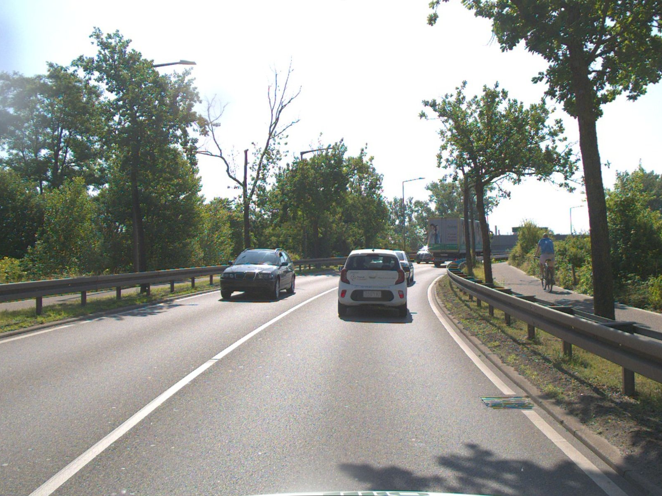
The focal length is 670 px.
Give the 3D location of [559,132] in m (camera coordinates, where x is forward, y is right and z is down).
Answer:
(20.72, 7.12, -3.45)

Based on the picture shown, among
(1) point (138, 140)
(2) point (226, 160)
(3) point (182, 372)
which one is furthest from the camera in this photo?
(2) point (226, 160)

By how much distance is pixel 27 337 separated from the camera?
1102 cm

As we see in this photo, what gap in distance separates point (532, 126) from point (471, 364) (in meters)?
10.7

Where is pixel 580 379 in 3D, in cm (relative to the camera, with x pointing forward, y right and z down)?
(693, 260, 131)

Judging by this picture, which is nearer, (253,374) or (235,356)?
(253,374)

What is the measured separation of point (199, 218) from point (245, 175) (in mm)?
3955

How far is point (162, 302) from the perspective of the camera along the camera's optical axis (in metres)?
18.0

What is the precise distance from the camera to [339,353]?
965 centimetres

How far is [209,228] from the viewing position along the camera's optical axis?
41.2 m

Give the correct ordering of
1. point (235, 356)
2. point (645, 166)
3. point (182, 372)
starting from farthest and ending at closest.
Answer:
point (645, 166)
point (235, 356)
point (182, 372)

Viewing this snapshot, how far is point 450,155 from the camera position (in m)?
20.1

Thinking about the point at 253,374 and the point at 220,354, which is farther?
the point at 220,354

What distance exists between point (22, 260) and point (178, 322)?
62.4ft

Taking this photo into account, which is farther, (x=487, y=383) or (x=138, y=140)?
(x=138, y=140)

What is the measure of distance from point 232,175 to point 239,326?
20.5 metres

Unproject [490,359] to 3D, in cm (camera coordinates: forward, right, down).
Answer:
(914, 218, 146)

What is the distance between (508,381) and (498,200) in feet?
80.1

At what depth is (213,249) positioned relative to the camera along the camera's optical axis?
4122cm

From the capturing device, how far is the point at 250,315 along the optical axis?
1519cm

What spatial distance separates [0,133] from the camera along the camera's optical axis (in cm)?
4279

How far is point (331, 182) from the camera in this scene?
4429 cm

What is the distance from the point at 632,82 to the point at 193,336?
8.08 meters
